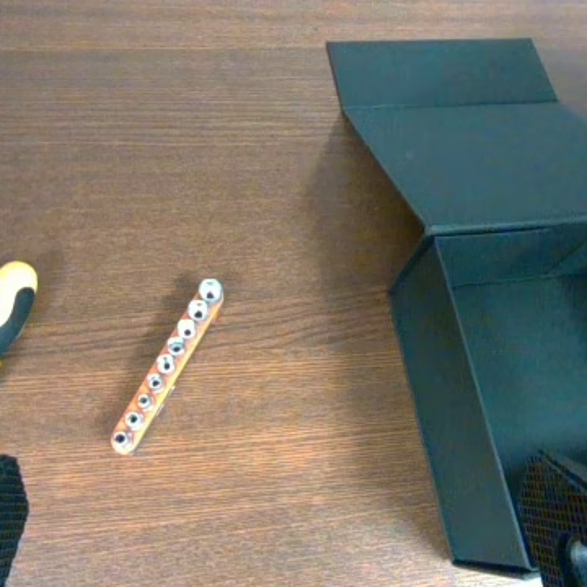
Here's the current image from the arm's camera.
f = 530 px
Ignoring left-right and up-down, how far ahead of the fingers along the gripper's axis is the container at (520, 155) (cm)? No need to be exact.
It's 32 cm.

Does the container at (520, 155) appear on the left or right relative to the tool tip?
Right!

